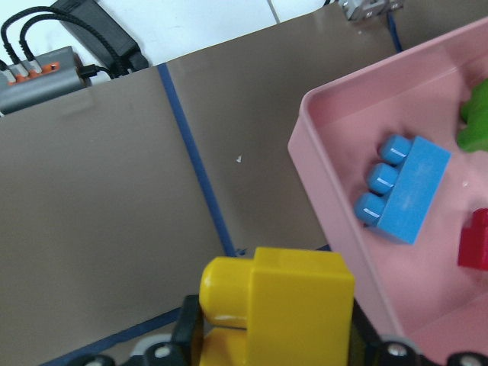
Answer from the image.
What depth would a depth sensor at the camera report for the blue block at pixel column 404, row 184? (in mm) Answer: Roughly 326mm
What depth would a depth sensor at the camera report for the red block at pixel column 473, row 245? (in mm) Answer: Roughly 340mm
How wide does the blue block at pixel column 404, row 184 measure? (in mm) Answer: Roughly 60mm
